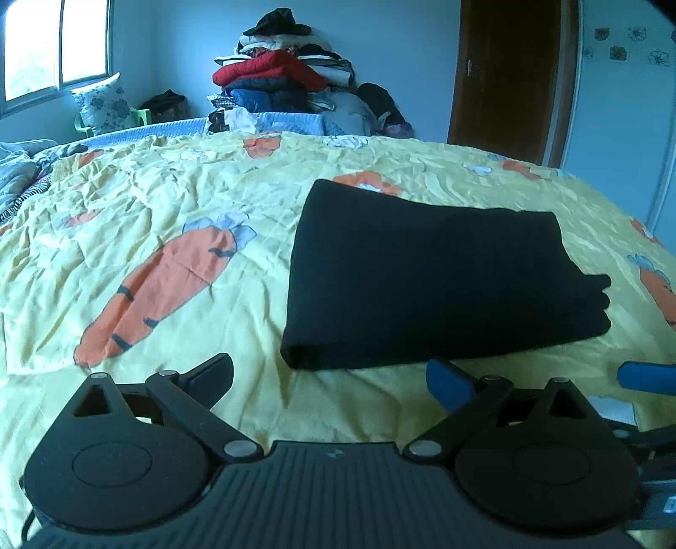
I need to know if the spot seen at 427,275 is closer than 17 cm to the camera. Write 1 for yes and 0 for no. 0
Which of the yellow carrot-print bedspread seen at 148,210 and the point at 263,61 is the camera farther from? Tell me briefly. The point at 263,61.
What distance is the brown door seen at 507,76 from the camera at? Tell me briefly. It's 170.2 cm away.
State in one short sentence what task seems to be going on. A piece of dark cloth seems to be getting folded.
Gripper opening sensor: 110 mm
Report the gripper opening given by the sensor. 110 mm
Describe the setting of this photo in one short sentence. It is a bedroom, seen from over a bed with a patterned cover.
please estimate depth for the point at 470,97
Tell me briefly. Looks like 188.9 cm.
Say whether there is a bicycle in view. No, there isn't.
